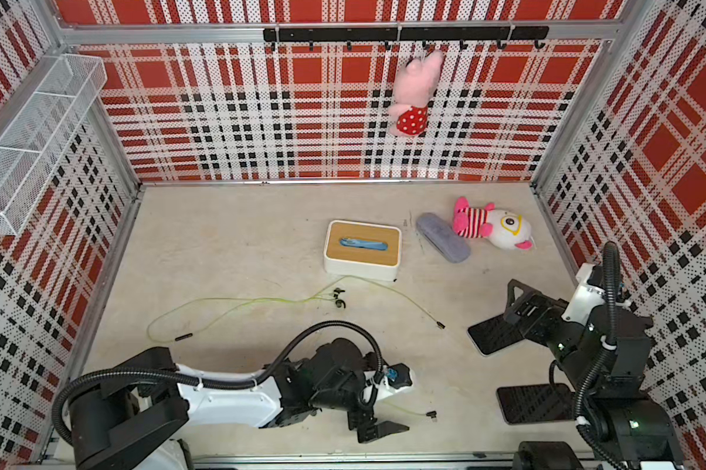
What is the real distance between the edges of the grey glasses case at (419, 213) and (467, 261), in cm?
17.4
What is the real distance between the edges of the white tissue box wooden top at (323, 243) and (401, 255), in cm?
18.6
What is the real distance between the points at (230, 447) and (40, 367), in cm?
42.2
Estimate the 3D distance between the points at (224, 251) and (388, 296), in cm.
42.6
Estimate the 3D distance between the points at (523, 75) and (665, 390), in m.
0.724
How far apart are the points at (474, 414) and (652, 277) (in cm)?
45.0
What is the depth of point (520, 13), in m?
0.897
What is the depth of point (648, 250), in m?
0.871
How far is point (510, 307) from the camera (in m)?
0.672
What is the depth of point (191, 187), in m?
1.274
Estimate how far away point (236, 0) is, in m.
0.879
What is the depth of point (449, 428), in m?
0.831
